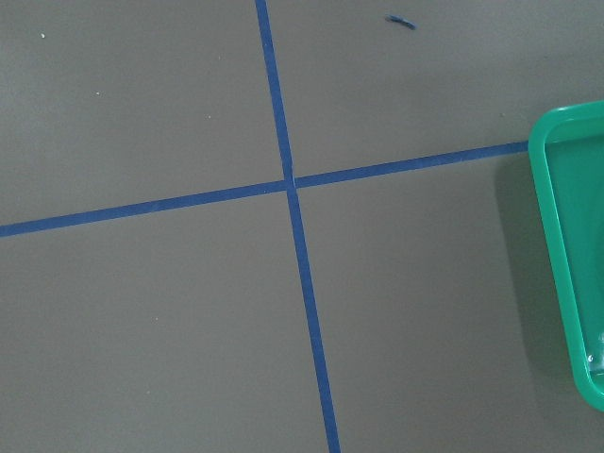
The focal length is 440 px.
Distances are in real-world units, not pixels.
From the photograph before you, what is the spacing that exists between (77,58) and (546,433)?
0.567 metres

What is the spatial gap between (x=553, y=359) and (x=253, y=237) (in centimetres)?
30.0

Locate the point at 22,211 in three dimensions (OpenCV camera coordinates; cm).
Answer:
(-26.4, -1.6, 41.2)

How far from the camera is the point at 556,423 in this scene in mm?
399

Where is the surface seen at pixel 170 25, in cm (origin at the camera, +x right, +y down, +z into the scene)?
(-12.9, -19.9, 42.9)

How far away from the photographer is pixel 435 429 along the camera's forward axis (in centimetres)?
39.9

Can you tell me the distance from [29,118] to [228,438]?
1.167 ft

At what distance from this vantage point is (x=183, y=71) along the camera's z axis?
425 mm

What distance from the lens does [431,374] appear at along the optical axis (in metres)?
0.403

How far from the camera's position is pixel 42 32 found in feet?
1.406

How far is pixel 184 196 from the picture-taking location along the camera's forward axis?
415 mm

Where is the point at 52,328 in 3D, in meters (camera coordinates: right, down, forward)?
(-0.230, 0.093, 0.403)

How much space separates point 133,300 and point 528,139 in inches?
15.83

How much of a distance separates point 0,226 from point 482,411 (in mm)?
481

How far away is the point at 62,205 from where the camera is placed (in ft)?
1.357

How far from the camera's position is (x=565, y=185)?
1.331ft

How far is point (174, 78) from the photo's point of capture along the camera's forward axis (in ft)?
1.391

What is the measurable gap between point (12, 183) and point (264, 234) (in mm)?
244
